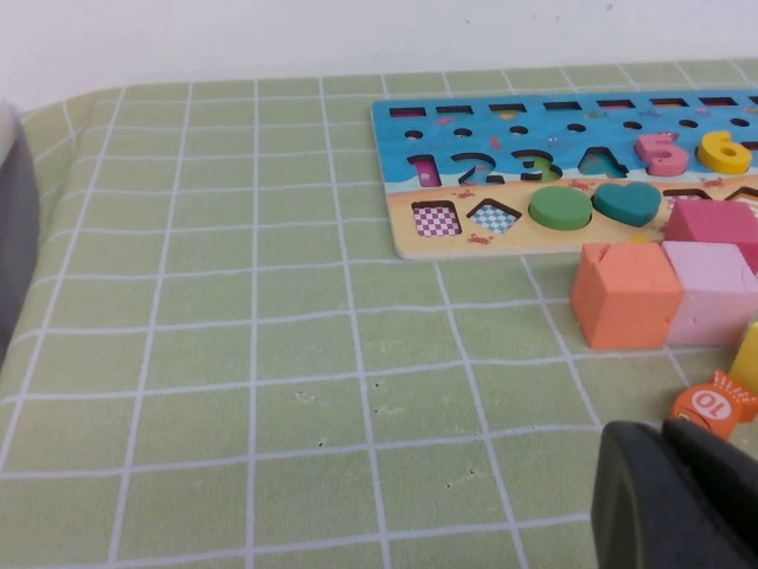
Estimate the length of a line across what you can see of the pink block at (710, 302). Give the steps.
True size ~ 4.6 cm
Endpoints: (710, 243), (710, 345)
Apparent size = 345 - 243 = 102 px
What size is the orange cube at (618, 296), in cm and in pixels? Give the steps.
True size ~ 5.1 cm
Endpoints: (571, 296), (682, 296)
Apparent size = 682 - 571 = 111 px
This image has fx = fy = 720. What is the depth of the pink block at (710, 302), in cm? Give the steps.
Distance = focal length * true size / apparent size = 720 * 4.6 / 102 = 32.5 cm
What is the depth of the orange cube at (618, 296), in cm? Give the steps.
Distance = focal length * true size / apparent size = 720 * 5.1 / 111 = 33.1 cm
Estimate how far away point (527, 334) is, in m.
0.333
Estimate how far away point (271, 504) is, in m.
0.264
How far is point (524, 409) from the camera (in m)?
0.299
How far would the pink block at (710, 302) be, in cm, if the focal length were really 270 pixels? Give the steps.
Distance = focal length * true size / apparent size = 270 * 4.6 / 102 = 12.2 cm
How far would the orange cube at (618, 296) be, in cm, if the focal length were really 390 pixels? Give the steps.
Distance = focal length * true size / apparent size = 390 * 5.1 / 111 = 17.9 cm
